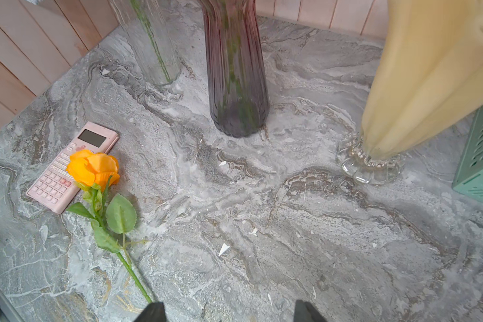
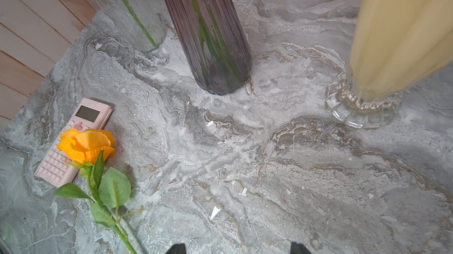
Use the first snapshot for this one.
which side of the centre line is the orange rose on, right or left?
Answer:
Left
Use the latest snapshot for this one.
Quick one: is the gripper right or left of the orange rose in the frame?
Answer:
Right
